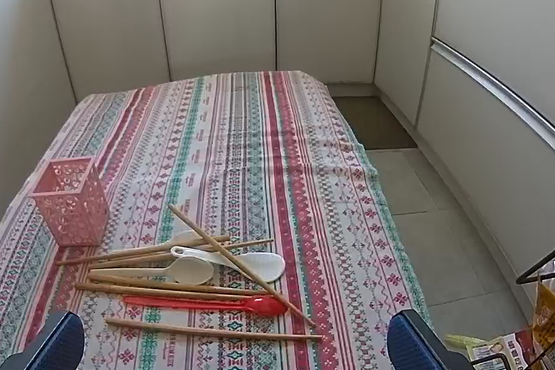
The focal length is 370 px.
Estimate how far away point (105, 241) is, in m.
0.495
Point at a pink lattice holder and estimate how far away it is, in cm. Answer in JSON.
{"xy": [72, 227], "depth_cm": 46.4}
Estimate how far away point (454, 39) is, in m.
0.793
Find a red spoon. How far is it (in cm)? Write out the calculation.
Location: (267, 307)
Endpoints: (137, 305), (285, 305)
Size in pixels = 285 − 137 = 148 px
True size ≈ 17.1 cm
Depth = focal length × true size / size in pixels = 370 × 17.1 / 148 = 42.8 cm
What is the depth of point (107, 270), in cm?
44.9
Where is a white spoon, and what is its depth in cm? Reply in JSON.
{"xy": [267, 265], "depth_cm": 44.9}
